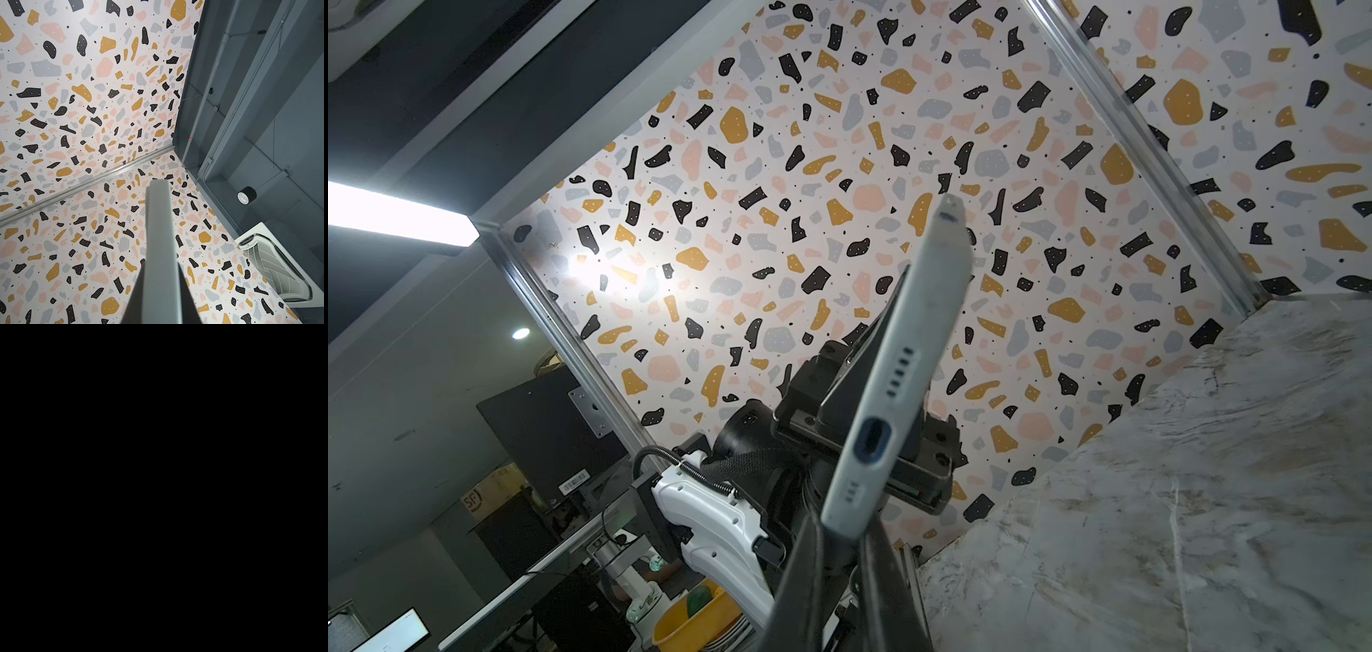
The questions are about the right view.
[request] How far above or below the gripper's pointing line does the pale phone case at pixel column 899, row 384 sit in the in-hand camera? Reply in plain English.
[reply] The up/down offset of the pale phone case at pixel column 899, row 384 from the tool axis, in the tool frame, is 4.8 cm up.
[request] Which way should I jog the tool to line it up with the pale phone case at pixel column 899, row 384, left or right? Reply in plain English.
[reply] With respect to the fingers, the pale phone case at pixel column 899, row 384 is located on the right.
